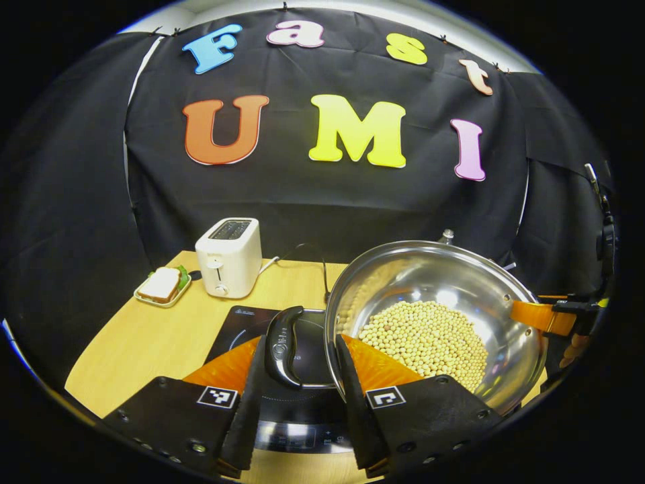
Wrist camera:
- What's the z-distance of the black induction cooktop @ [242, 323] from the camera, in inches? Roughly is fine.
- 14 inches
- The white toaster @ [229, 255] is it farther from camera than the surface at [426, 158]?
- no
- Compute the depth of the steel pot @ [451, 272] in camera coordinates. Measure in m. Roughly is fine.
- 0.22 metres
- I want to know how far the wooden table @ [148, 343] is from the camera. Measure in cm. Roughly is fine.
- 28 centimetres
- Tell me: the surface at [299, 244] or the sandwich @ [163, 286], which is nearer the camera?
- the sandwich @ [163, 286]
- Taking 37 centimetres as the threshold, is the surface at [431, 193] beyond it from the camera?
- yes
